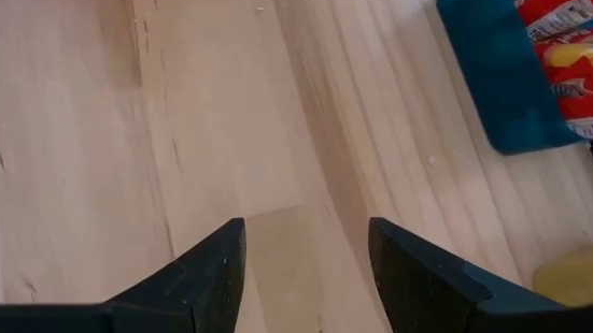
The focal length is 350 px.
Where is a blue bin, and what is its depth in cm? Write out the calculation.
Location: (507, 81)
Edges: (467, 82), (533, 50)
Span in the image = sqrt((533 - 467)^2 + (82 - 50)^2) = 73 px
Actual span ≈ 5.9 cm
Distance = focal length * actual span / span in the image = 350 * 5.9 / 73 = 28.3 cm
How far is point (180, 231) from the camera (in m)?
0.221
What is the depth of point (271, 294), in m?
0.225
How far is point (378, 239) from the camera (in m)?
0.097
